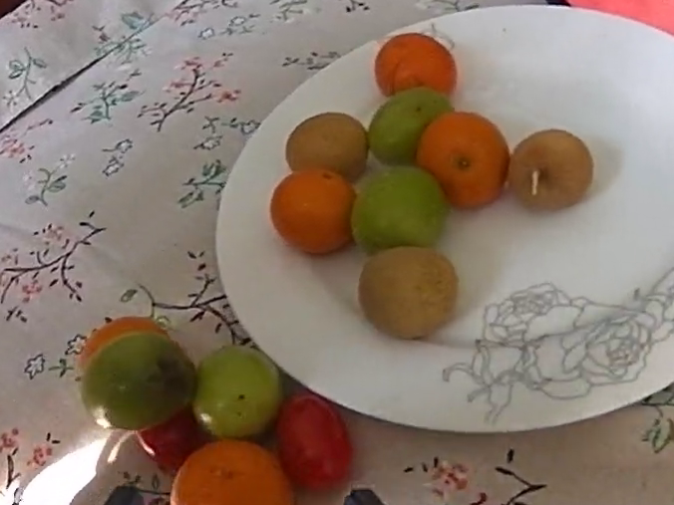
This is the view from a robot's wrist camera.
1. Horizontal position check: is the white plate seen at [587, 306] right or left of the small orange seen at [460, 148] in the image?
a) left b) right
b
2. width of the small orange seen at [460, 148] more than 8 cm?
a) No b) Yes
a
3. Within the camera frame, is the small orange seen at [460, 148] situated up or down from the white plate seen at [587, 306]?
a) up b) down
a
